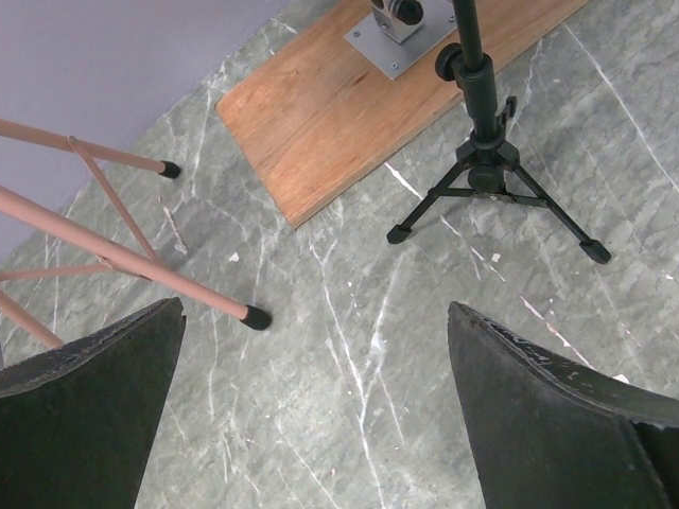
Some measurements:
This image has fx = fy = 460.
Input: Quick one: depth of the point at (227, 441)?
Output: 41 cm
Input: Which sits further from the lens, the point at (51, 387) or the point at (483, 468)?
Output: The point at (483, 468)
Input: What's the camera depth reading for the point at (253, 23)?
Output: 60 cm
Input: Tell me how far into the scene the point at (538, 403) sits, measured from the camera.
Output: 8 cm
Input: Depth estimate for the point at (647, 212), please.
Output: 35 cm
Input: Work out how far the point at (203, 286) is from the camera's viewpoint.
Output: 38 cm
Input: Q: distance between the point at (538, 403) and the point at (647, 212)?
Output: 33 cm
